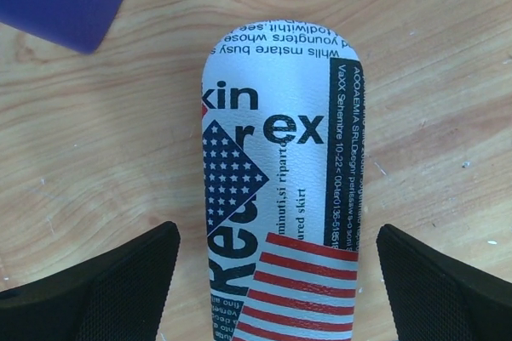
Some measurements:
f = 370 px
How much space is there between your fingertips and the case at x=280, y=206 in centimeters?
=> about 2.1 cm
